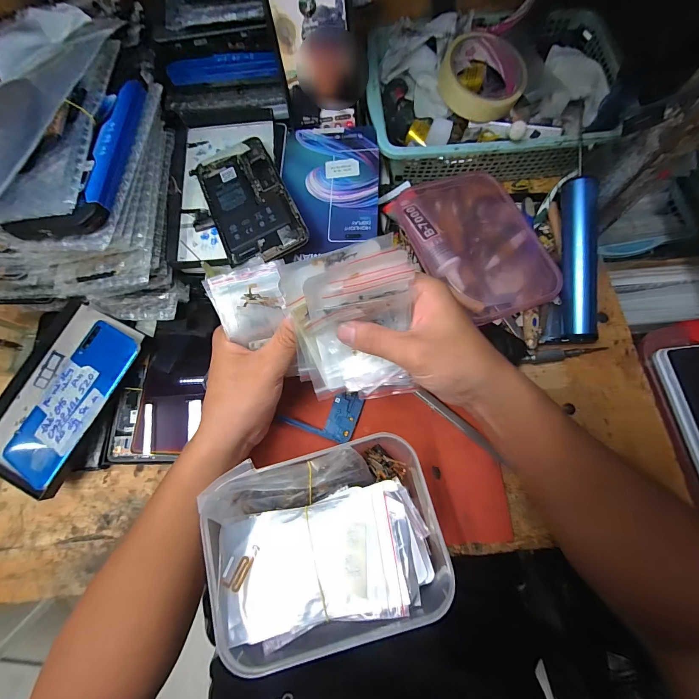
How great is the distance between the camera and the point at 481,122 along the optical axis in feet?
1.245

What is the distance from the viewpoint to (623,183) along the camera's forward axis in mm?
295

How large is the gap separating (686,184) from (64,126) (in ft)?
2.442

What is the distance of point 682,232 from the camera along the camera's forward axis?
0.486 meters

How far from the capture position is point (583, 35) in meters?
0.379

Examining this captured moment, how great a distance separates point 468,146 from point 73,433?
47.0 centimetres

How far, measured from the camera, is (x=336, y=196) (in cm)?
33.7

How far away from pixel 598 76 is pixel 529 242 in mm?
198

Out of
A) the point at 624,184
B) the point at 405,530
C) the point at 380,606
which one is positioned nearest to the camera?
the point at 380,606

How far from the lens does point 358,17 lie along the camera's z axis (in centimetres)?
37.3

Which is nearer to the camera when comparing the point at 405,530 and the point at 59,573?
the point at 405,530

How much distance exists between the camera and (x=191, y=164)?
13.96 inches

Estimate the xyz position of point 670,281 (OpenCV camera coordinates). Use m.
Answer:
(0.426, -0.090, 0.441)

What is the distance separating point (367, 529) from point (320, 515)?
1.52 inches

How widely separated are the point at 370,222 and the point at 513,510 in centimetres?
30.4

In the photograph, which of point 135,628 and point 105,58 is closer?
point 135,628

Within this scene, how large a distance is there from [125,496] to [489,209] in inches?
19.48

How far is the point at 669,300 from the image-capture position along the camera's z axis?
44.0 centimetres

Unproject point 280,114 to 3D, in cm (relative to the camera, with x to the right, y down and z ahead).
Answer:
(-7.5, -25.3, 35.7)

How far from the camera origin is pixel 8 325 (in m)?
0.342

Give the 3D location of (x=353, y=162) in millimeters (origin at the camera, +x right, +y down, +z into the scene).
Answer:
(5, -195, 346)

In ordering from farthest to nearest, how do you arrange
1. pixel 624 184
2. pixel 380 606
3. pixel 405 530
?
pixel 624 184, pixel 405 530, pixel 380 606
